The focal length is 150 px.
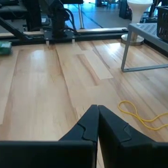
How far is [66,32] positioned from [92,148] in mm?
674

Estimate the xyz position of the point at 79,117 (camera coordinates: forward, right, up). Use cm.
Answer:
(30.2, -0.9, -6.8)

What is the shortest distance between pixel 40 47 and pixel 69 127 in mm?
411

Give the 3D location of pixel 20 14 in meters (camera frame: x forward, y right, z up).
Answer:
(0.944, -0.394, 0.432)

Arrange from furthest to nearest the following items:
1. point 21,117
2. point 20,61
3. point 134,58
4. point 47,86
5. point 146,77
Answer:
point 134,58, point 20,61, point 146,77, point 47,86, point 21,117

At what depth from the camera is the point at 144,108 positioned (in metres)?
0.33

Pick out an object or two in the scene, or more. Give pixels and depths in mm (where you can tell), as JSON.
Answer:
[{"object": "tabletop", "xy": [31, 94], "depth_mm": 361}, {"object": "yellow rubber band", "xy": [149, 120]}]

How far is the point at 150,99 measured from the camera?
0.35 metres

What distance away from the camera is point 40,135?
26.5 cm

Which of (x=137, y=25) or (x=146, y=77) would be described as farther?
(x=146, y=77)

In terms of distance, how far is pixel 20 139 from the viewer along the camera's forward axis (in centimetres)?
25.8

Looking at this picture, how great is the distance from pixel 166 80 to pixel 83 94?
0.25m

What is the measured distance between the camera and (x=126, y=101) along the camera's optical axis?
13.59 inches

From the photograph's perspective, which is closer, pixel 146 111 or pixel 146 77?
pixel 146 111

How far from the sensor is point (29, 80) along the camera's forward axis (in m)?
0.41

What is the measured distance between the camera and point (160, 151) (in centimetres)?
3.5

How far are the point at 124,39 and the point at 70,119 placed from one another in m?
0.48

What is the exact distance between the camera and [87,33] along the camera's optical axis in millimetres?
707
